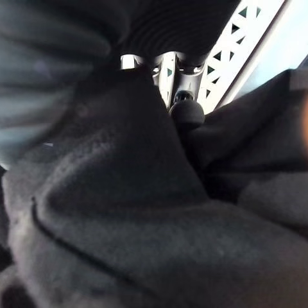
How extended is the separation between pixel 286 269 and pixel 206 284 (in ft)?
0.083

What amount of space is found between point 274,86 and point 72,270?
11.3 centimetres

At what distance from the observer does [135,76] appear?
84 millimetres

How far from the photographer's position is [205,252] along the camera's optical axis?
67mm

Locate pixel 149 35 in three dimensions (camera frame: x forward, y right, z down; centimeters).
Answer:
(7.3, -0.2, -4.1)

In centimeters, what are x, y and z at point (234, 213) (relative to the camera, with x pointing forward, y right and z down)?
(7.7, 2.8, 2.1)

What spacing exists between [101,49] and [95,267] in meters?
0.073

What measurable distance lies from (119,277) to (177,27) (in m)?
0.081

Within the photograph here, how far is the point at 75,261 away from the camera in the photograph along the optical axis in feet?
0.208

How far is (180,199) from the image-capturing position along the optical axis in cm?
7.7

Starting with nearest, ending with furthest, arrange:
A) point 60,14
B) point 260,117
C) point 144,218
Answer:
point 60,14
point 144,218
point 260,117

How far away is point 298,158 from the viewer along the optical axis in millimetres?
91

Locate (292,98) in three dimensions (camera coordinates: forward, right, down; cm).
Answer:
(9.6, 5.7, -2.3)

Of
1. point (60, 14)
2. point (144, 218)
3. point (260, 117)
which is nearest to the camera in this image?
point (60, 14)

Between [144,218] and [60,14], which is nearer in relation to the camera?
[60,14]

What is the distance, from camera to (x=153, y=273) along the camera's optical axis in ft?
0.203

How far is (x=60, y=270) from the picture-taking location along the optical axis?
2.47 inches

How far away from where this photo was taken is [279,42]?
170 mm

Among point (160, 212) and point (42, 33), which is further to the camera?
point (160, 212)

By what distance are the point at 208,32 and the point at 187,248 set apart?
0.072 m

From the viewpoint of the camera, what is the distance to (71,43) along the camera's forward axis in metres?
0.059

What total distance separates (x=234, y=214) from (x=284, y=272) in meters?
0.021
